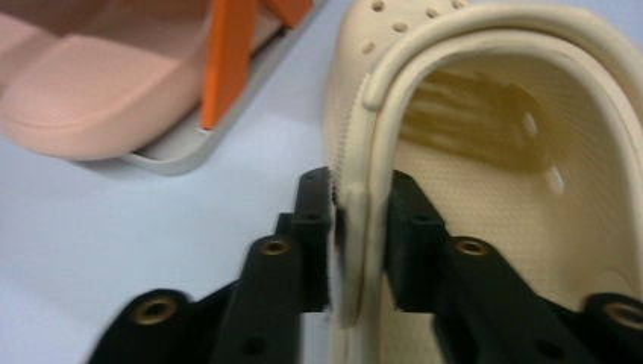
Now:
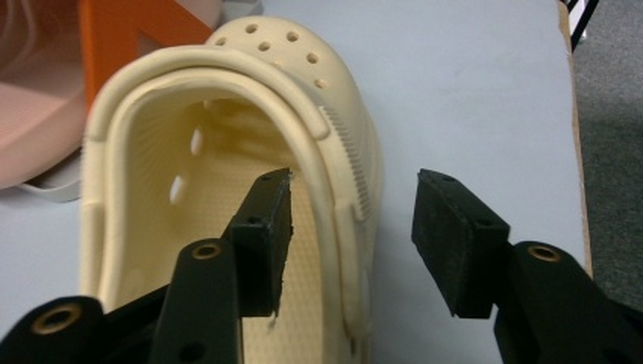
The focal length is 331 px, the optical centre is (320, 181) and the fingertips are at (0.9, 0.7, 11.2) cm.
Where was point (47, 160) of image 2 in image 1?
[159, 127]
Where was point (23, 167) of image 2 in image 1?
[137, 134]
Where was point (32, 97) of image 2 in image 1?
[138, 55]
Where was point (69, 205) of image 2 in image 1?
[176, 180]
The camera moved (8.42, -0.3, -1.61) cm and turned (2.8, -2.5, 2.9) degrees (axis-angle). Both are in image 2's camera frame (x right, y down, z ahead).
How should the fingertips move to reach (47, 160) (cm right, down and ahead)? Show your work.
Match in image 1: (159, 127)
Lens distortion: small
Corrected for the turn = (159, 127) rotated by (-2.8, 2.5, -2.9) degrees = (175, 152)
Shift in x = 175 - 47 = 128 px
Pixels from centre = 175 - 320 = -145 px
Depth = (focal length * move right - pixels from centre * move ahead) / shift = (331 * 8.42 - (-145) * (-1.61)) / 128 = (2787.02 - 233.45) / 128 = 2553.57 / 128 = 19.9 cm
Right of the camera ≈ -16.6 cm
Down from the camera ≈ -1.3 cm
From the fingertips = (right, down, depth) - fingertips = (-16.6, -1.3, 19.9) - (0.9, 0.7, 11.2) = (-17.5, -2.0, 8.7) cm
Between the fingers? no
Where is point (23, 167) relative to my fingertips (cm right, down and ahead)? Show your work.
Match in image 1: (137, 134)
Lens distortion: small
Corrected for the turn = (137, 134) rotated by (-2.8, 2.5, -2.9) degrees = (155, 160)
Shift in x = 155 - 23 = 132 px
Pixels from centre = 155 - 320 = -165 px
Depth = (focal length * move right - pixels from centre * move ahead) / shift = (331 * 8.42 - (-165) * (-1.61)) / 132 = (2787.02 - 265.65) / 132 = 2521.37 / 132 = 19.1 cm
Right of the camera ≈ -17.4 cm
Down from the camera ≈ -0.8 cm
From the fingertips = (right, down, depth) - fingertips = (-17.4, -0.8, 19.1) - (0.9, 0.7, 11.2) = (-18.3, -1.5, 7.9) cm
Between the fingers? no
